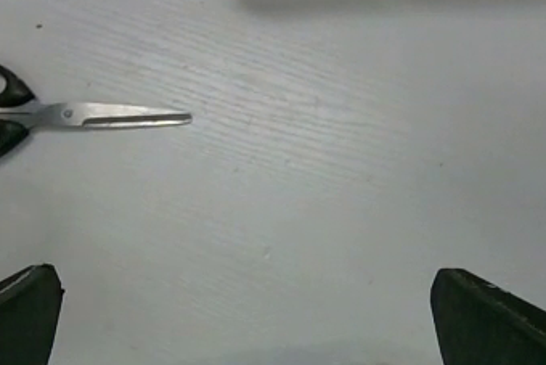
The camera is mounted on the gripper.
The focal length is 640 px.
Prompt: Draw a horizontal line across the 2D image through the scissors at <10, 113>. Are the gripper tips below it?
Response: yes

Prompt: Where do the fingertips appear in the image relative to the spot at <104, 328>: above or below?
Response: above

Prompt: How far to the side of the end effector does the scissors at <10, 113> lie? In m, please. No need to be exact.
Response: left 0.14 metres

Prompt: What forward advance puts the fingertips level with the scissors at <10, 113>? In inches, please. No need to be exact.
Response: 8 inches

